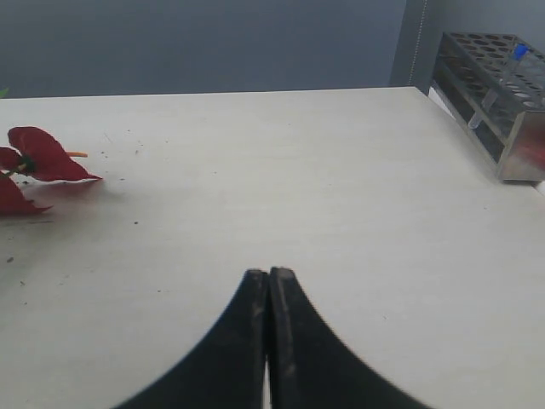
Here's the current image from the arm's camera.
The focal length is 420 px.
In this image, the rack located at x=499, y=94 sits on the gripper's right.
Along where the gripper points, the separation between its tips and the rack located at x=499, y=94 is 0.362 meters.
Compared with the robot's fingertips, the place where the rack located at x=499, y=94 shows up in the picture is higher.
